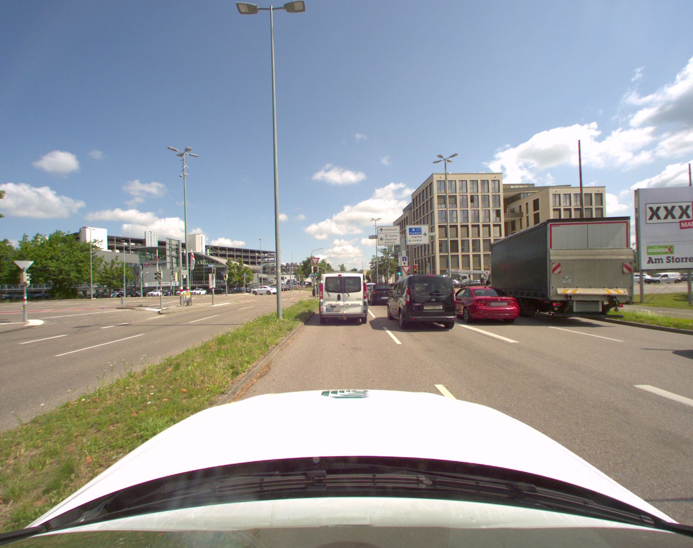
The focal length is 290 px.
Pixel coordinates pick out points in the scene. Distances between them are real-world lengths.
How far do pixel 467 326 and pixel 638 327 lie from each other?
537cm

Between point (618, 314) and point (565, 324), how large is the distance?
2694mm

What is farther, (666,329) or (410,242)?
(410,242)

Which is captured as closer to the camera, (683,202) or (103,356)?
(103,356)

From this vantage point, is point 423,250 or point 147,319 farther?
point 423,250

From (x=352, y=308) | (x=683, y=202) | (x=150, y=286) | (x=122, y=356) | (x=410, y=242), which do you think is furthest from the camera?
(x=150, y=286)

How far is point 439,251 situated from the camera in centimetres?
6869

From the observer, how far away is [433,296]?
9.27 metres

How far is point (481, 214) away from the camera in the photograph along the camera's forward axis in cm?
6974

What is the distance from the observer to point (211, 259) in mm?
71732

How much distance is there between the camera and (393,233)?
87.7 ft

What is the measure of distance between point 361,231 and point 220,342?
69.0 feet

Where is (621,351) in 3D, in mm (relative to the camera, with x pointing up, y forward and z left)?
(-1668, 6444, -6025)

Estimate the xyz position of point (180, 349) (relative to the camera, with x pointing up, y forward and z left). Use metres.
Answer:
(-1.82, 6.92, 4.05)

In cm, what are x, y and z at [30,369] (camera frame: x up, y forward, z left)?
(-194, 579, 651)

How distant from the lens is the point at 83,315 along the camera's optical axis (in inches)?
868

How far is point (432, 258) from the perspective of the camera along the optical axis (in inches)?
2819

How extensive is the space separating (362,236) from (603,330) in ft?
63.7

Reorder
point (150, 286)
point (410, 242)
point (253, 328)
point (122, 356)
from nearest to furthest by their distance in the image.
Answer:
point (122, 356) → point (253, 328) → point (410, 242) → point (150, 286)

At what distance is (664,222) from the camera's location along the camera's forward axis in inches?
611

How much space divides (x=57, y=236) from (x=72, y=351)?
206 feet

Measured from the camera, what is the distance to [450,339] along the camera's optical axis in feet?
25.8

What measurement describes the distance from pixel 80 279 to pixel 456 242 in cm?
7684
